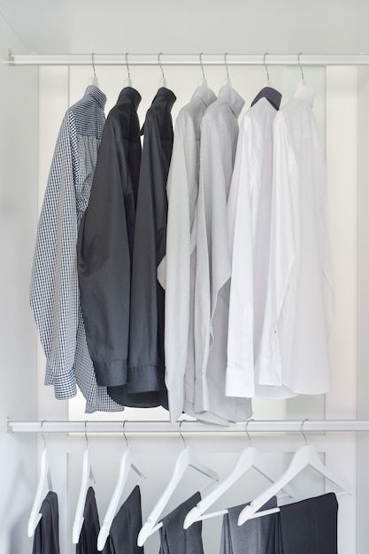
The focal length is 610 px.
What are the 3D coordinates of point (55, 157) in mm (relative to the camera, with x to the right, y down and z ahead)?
(-342, -315, 1606)

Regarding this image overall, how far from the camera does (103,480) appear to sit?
212 centimetres

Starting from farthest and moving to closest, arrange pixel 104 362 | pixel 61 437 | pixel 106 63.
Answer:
pixel 61 437 > pixel 106 63 > pixel 104 362

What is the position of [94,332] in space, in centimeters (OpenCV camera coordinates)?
(-22, 14, 149)

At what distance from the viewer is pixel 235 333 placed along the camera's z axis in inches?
58.3

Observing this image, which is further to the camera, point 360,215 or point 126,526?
point 360,215

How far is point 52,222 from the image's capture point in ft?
5.27

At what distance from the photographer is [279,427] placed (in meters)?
1.82

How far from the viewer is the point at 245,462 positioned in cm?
171

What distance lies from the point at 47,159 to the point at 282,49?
0.90m

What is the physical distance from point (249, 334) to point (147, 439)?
30.4 inches

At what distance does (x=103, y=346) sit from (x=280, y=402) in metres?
0.89

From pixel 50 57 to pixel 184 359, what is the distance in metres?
0.96

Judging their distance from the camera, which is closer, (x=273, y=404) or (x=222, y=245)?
(x=222, y=245)

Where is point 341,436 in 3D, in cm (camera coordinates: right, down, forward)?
(54, 55, 208)

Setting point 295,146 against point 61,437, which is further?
point 61,437

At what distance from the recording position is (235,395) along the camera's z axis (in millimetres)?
1463

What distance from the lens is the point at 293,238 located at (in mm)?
1497

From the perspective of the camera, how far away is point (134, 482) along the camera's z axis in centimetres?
212

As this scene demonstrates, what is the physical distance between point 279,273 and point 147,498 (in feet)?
3.46

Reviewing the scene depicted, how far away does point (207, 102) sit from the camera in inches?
67.0

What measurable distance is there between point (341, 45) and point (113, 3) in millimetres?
802

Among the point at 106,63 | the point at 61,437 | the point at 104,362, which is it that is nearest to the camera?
the point at 104,362
